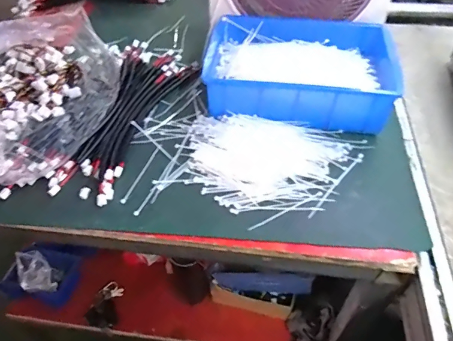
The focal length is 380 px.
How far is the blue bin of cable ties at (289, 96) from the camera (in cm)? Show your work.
Endpoints: (203, 62), (403, 81)
Physical size ≈ 33.9 cm
Size in the image = sqrt((403 - 203)^2 + (81 - 62)^2) = 201 px
Distance from the camera = focal length * physical size / size in the image = 380 * 33.9 / 201 = 64.1 cm
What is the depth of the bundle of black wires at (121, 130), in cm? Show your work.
Endpoints: (141, 44), (53, 196)
Physical size ≈ 29.2 cm
Size in the image = sqrt((141 - 53)^2 + (196 - 44)^2) = 176 px
Distance from the camera = focal length * physical size / size in the image = 380 * 29.2 / 176 = 63.0 cm
